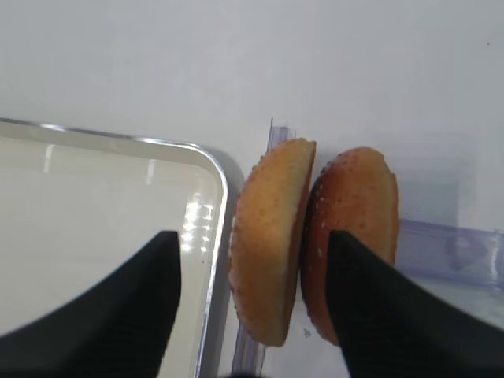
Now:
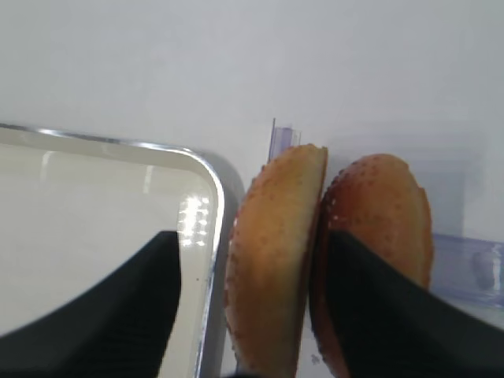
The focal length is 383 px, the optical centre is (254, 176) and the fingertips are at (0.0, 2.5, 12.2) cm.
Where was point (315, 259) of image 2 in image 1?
[305, 234]
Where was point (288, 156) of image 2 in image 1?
[283, 147]
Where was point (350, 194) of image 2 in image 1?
[334, 179]
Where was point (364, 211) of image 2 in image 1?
[344, 193]
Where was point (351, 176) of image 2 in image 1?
[336, 165]
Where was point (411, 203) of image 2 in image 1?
[383, 185]
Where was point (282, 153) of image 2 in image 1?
[277, 145]
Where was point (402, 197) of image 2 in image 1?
[376, 180]
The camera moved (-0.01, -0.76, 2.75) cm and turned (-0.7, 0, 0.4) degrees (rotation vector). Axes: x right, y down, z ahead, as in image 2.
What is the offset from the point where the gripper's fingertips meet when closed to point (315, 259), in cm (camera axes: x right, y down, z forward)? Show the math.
Same point in image 1: (305, 234)
Lens distortion: small
Without the rotation = (305, 234) rotated by (0.7, 0, -0.4) degrees = (305, 229)
Disparity in y = 229 - 259 = -30 px
Pixels from centre = 229 - 176 = 53 px
Depth = (focal length * move down - pixels from centre * move ahead) / disparity = (383 * (-0.76) - 53 * 2.75) / (-30) = (-291.08 - 145.75) / (-30) = -436.83 / (-30) = 14.6 cm
Right of the camera = (x - centre x) * depth / focal length = (315 - 254) * 14.6 / 383 = 2.3 cm
Down from the camera = (y - centre y) * depth / focal length = (259 - 176) * 14.6 / 383 = 3.2 cm
From the fingertips = (right, down, depth) - fingertips = (2.3, 3.2, 14.6) - (0.0, 2.5, 12.2) = (2.3, 0.7, 2.4) cm
Is that point where the fingertips would close? no
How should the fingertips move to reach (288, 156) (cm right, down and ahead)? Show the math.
Same point in image 1: (283, 147)
Lens distortion: small
Without the rotation = (283, 147) rotated by (0.7, 0, -0.4) degrees = (283, 142)
Disparity in y = 142 - 156 = -14 px
Pixels from centre = 142 - 176 = -34 px
Depth = (focal length * move down - pixels from centre * move ahead) / disparity = (383 * (-0.76) - (-34) * 2.75) / (-14) = (-291.08 - (-93.5)) / (-14) = -197.58 / (-14) = 14.1 cm
Right of the camera = (x - centre x) * depth / focal length = (288 - 254) * 14.1 / 383 = 1.3 cm
Down from the camera = (y - centre y) * depth / focal length = (156 - 176) * 14.1 / 383 = -0.7 cm
From the fingertips = (right, down, depth) - fingertips = (1.3, -0.7, 14.1) - (0.0, 2.5, 12.2) = (1.3, -3.2, 1.9) cm
Is that point where the fingertips would close? no
